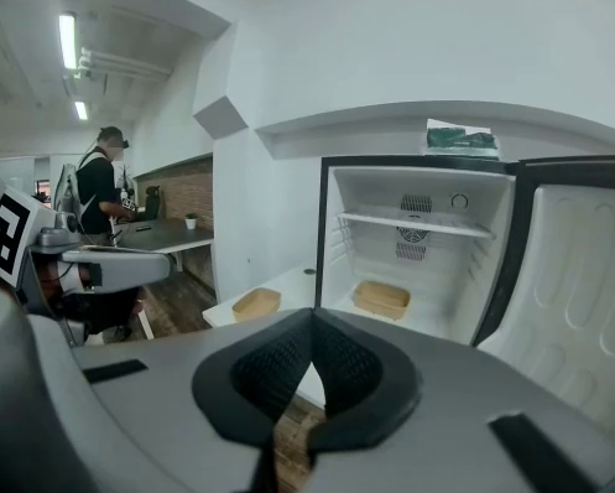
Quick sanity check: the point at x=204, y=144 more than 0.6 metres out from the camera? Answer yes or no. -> Yes.
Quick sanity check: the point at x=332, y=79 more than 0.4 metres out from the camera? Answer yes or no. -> Yes.
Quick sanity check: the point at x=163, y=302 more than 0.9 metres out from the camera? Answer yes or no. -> Yes.
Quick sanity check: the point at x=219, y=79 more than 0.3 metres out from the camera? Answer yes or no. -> Yes.
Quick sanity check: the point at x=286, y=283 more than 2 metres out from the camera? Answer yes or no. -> No.
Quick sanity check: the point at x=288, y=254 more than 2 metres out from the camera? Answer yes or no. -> No.
